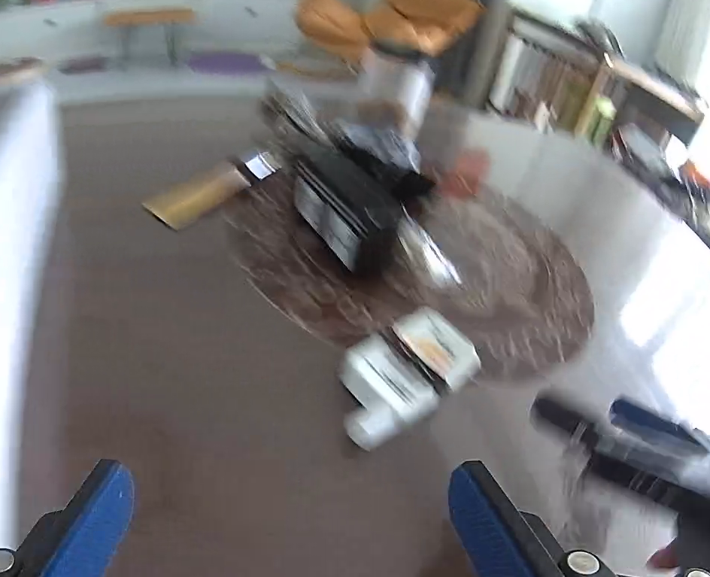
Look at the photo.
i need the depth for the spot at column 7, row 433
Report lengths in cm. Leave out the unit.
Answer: 18.4
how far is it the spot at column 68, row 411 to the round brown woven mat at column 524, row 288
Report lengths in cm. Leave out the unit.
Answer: 36.8
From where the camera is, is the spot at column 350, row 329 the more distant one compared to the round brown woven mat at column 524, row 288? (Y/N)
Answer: N
